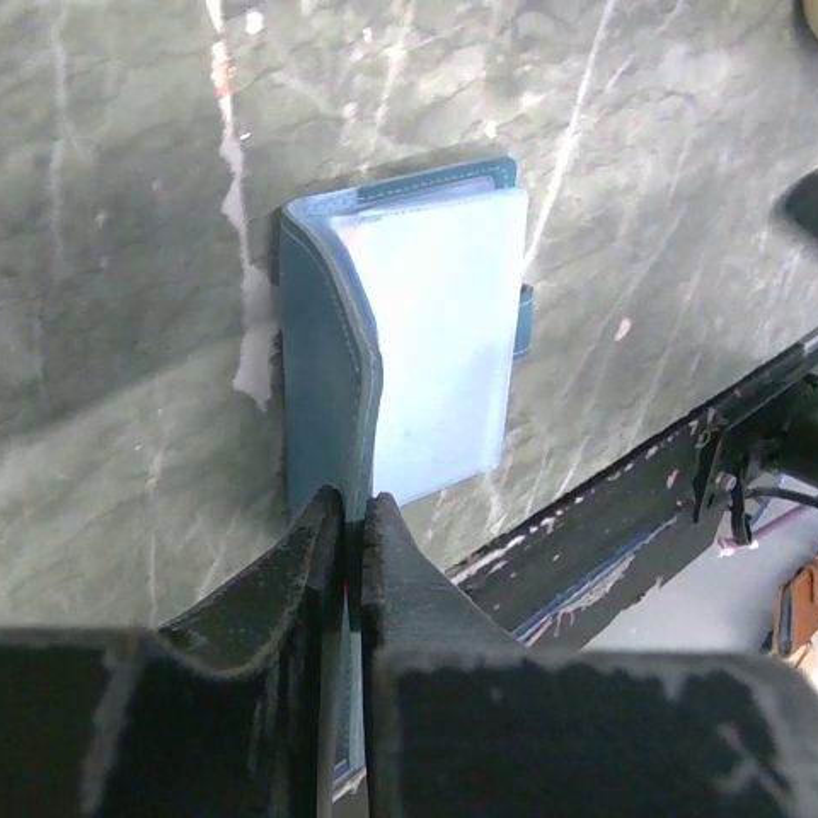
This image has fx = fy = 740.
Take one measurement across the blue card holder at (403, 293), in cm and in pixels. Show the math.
True size ≈ 10.0 cm
Opposite edges: (400, 177), (413, 499)
Apparent size = √((413 − 400)² + (499 − 177)²) = 322 px
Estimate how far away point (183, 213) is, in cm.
16.0
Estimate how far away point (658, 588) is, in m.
0.45
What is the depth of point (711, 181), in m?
0.31
